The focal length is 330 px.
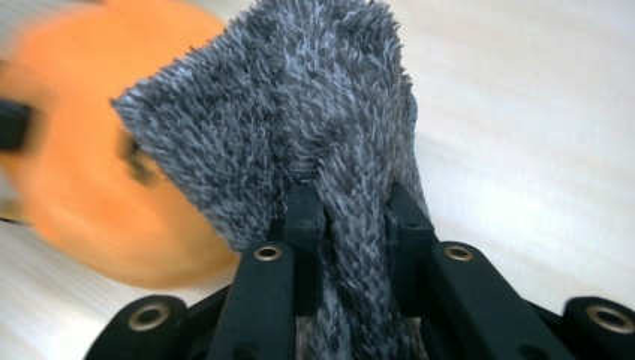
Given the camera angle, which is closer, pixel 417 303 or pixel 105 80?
pixel 417 303

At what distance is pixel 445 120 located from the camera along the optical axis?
214 millimetres

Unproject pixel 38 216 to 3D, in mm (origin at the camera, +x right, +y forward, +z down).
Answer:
(-119, 138, 16)

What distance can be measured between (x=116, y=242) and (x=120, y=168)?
3.1cm

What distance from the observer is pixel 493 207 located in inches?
7.38

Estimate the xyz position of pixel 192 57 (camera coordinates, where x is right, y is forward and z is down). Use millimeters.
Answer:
(-34, 88, -33)

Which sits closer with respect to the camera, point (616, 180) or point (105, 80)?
point (105, 80)

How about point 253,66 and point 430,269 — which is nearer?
point 430,269

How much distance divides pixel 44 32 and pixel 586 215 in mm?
301

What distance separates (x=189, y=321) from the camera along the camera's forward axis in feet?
0.20

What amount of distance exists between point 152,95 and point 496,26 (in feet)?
0.86

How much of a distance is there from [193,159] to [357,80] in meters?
0.05

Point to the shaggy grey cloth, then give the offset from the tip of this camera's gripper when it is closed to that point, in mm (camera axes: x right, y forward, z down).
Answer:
(300,119), offset (-13, -26, -22)

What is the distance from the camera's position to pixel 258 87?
0.300 feet

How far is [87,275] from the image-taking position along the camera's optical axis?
0.18m

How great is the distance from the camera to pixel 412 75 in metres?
0.23

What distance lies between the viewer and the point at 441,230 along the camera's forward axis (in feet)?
0.60

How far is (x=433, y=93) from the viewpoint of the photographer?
22.4 centimetres
